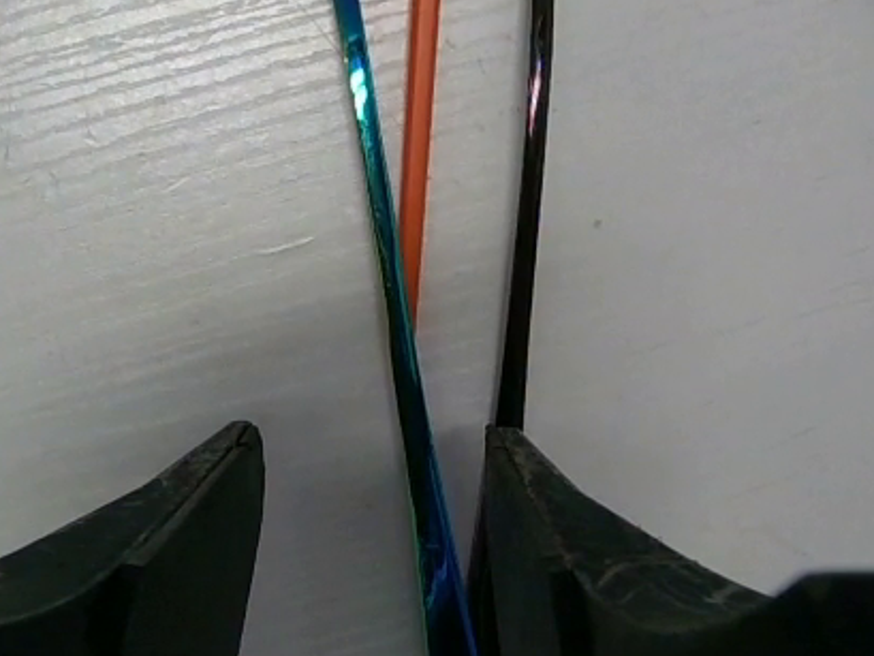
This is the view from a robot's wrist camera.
The left/right displacement of the orange chopstick at <422, 65> relative to the tool tip is 0.9 cm to the right.
The forward distance from the fingertips along the approach axis to the dark spoon at <528, 214> is 4.1 cm.
